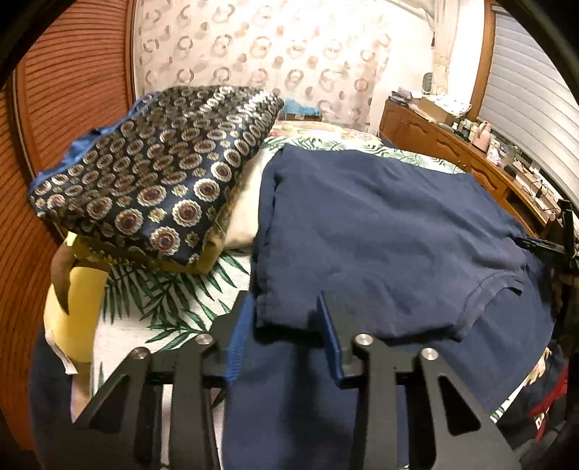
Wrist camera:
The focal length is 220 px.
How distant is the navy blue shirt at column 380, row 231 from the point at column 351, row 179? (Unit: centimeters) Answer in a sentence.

A string stretched from the point at column 351, row 179 to the navy blue shirt at column 380, row 231 would measure 8.3 cm.

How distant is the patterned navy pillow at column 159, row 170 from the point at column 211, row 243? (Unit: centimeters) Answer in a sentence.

A string stretched from the point at column 211, row 243 to the patterned navy pillow at column 159, row 170 would measure 6.1 cm.

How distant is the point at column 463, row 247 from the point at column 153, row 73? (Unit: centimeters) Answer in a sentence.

A string stretched from the point at column 153, row 73 to the point at column 463, row 247 would measure 227.3 cm.

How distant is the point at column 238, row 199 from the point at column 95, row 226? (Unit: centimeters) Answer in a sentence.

A string stretched from the point at column 95, row 226 to the point at column 238, row 199 would measure 11.6 cm.

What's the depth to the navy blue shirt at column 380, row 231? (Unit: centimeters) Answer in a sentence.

Seen from the camera, the navy blue shirt at column 380, row 231 lies at a depth of 18.4 cm.

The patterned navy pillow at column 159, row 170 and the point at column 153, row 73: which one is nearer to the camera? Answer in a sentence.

Of the patterned navy pillow at column 159, row 170 and the point at column 153, row 73, the shallower in depth is the patterned navy pillow at column 159, row 170.

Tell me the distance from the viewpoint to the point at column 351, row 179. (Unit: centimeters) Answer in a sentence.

Seen from the camera, the point at column 351, row 179 lies at a depth of 23.9 cm.

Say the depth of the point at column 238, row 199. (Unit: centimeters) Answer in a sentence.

From where the picture was taken, the point at column 238, row 199 is about 18.3 cm away.

